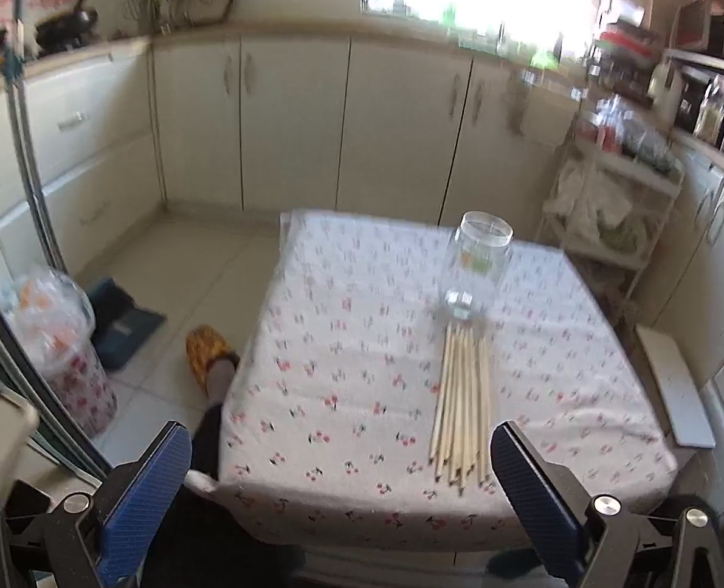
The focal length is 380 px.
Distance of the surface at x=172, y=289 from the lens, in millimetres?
1103 millimetres
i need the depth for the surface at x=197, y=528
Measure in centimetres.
28.8 centimetres
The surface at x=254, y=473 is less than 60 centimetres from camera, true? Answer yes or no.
yes
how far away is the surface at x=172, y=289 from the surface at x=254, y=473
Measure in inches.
39.0 inches
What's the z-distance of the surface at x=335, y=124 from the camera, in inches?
45.4 inches
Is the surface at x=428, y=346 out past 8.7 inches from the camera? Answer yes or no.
yes
